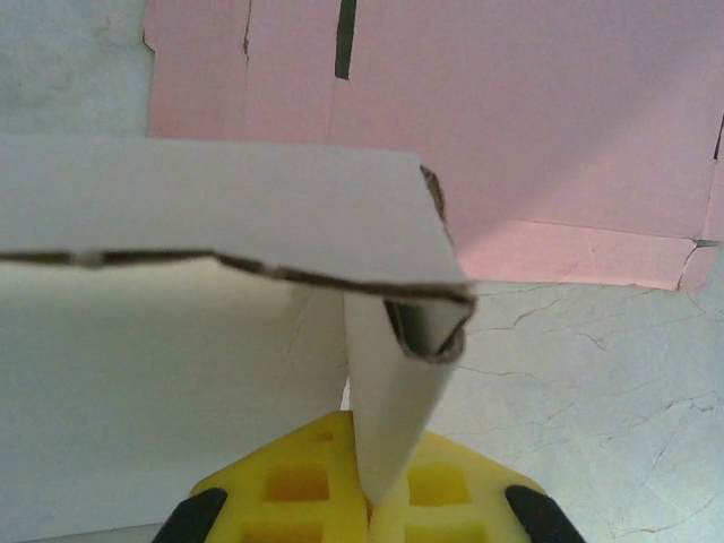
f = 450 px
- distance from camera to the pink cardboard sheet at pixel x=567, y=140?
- 20.7 cm
